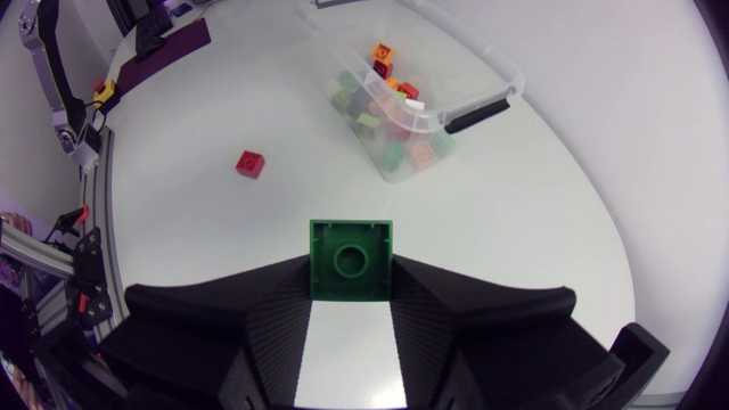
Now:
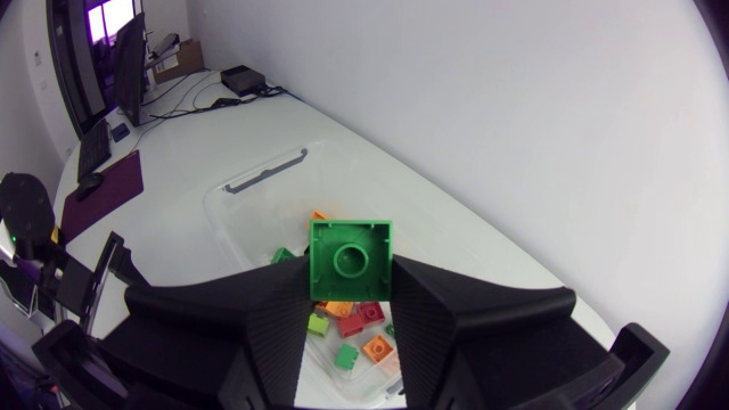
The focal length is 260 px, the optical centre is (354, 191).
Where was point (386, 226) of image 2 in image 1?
on the gripper
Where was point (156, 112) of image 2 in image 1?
out of view
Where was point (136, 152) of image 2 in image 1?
[201, 19]
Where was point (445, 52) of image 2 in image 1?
out of view
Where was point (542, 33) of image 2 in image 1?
out of view
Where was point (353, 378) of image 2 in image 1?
[395, 178]
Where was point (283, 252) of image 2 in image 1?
[346, 76]
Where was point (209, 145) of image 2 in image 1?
[277, 8]
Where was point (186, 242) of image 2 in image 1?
[253, 69]
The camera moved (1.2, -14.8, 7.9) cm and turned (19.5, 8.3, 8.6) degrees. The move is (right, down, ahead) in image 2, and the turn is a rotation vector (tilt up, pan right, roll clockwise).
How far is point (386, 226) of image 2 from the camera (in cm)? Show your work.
In image 1: it moves with the camera, so can't triangulate
Depth ≈ 10.4 cm
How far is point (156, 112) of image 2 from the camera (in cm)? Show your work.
In image 1: out of view, so can't triangulate
Depth ≈ 79.6 cm
